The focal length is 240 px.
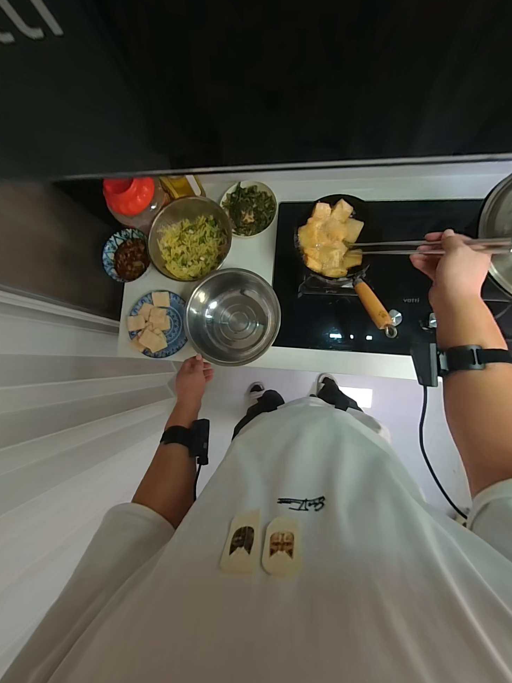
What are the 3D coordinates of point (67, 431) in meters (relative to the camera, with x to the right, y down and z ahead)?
(-0.727, 0.346, 0.945)

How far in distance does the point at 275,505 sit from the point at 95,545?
26.6 centimetres

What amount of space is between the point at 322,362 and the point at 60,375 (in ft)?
3.167

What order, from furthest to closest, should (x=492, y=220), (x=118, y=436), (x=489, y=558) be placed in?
(x=118, y=436) > (x=492, y=220) > (x=489, y=558)

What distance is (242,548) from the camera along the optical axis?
219 millimetres

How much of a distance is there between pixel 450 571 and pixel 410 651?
65 mm

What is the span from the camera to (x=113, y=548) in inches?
12.99

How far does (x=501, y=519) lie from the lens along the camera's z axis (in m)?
0.252

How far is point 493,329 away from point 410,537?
317 millimetres

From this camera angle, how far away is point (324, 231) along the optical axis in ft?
1.968

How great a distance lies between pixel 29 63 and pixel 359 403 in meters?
1.599

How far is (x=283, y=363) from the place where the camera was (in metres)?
0.995

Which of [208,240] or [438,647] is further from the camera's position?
[208,240]

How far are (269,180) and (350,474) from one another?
91.9cm

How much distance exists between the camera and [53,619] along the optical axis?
23.4 centimetres

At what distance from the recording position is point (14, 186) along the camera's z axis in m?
0.756

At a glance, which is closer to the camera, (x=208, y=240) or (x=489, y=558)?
(x=489, y=558)

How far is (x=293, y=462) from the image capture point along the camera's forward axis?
12.96 inches

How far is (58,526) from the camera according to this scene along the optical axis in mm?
895

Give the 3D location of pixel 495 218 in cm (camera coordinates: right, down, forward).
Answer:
(52.4, -27.1, 53.3)

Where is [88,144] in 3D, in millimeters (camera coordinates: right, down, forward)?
(-275, -325, 401)

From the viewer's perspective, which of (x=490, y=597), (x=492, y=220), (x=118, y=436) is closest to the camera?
(x=490, y=597)
